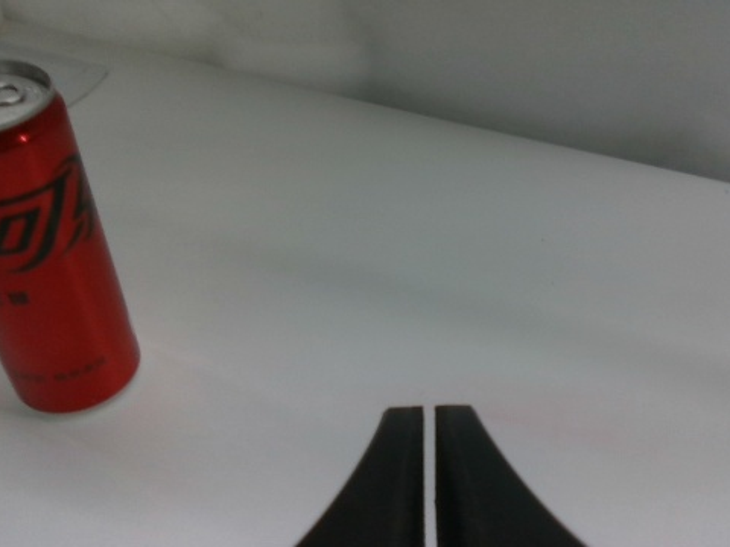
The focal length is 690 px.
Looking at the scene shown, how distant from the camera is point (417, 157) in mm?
506

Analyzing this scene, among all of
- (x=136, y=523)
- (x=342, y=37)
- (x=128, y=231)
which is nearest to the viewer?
(x=136, y=523)

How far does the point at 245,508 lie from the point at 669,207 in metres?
0.346

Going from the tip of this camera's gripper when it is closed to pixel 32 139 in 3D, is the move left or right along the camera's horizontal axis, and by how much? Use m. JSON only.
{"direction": "left", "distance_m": 0.127}

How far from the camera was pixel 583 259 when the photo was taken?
1.378ft

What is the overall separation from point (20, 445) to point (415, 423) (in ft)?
0.843

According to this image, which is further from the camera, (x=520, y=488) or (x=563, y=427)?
(x=563, y=427)

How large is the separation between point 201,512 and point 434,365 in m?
0.131

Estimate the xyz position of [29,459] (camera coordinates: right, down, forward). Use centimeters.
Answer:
(-14.2, 7.9, 30.0)

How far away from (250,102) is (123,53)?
0.141 m

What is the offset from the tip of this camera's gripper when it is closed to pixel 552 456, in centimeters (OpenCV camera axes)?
(7.2, 5.0, 19.0)

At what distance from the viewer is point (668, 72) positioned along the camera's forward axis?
489 mm

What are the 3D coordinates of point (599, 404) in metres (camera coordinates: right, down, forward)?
(0.115, 0.064, 0.331)

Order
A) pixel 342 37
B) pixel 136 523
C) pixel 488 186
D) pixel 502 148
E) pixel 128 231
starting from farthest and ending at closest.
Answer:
pixel 342 37
pixel 502 148
pixel 488 186
pixel 128 231
pixel 136 523

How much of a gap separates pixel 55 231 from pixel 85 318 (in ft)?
0.147

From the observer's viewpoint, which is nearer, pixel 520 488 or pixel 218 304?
pixel 520 488

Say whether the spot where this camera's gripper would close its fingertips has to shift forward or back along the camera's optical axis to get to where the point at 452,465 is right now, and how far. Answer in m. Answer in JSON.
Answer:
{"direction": "back", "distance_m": 0.026}

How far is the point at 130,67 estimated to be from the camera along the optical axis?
1.949ft

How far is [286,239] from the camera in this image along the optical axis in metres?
0.423

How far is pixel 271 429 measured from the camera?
31.5 centimetres

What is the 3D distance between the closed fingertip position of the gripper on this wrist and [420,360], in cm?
23.4

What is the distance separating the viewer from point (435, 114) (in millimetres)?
573

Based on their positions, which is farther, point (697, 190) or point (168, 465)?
point (697, 190)

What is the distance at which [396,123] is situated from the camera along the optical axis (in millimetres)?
543

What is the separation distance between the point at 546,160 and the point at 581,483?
0.279 meters

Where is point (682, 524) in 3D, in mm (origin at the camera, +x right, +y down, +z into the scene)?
(133, 106, 284)

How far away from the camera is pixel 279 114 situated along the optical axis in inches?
21.46
